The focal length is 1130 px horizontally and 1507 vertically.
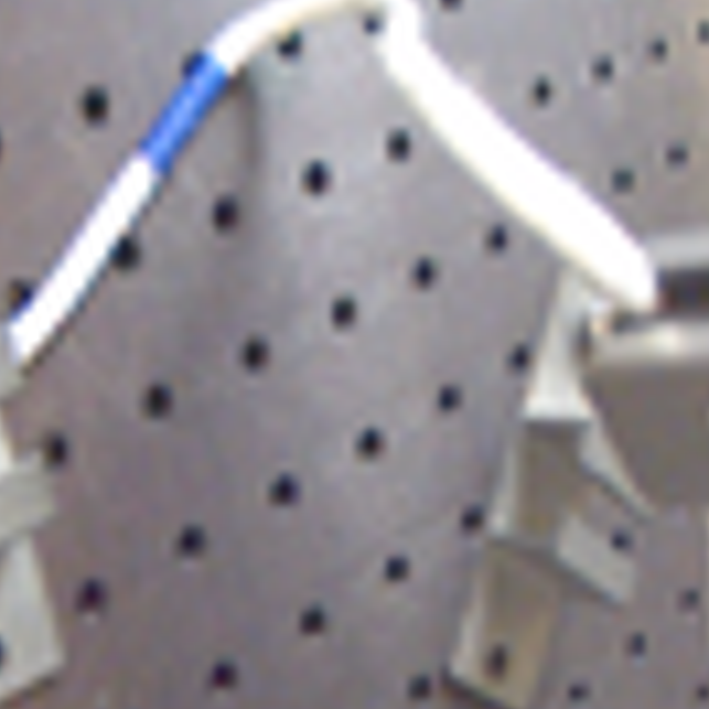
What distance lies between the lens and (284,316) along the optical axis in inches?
10.43

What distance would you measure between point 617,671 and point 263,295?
142 millimetres

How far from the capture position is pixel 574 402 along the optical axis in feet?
0.980

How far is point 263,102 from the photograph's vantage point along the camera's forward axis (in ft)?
0.858

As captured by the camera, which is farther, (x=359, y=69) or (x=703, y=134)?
(x=703, y=134)

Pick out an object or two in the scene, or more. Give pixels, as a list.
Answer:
- cable (456, 123)

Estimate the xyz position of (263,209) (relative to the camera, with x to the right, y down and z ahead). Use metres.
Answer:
(-0.021, -0.025, 0.262)

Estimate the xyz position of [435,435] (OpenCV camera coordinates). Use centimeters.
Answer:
(2.1, 1.5, 28.8)

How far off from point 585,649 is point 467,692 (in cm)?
4.3

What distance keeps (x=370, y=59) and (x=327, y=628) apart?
0.106m

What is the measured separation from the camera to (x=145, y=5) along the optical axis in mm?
245

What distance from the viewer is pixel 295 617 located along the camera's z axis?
26.6 cm

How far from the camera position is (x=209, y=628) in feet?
0.833

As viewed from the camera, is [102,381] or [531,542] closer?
[102,381]

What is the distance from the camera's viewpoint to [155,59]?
247 millimetres

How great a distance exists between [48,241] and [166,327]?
0.031 meters

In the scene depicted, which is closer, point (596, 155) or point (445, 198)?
point (445, 198)

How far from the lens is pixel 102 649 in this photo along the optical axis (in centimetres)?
24.0
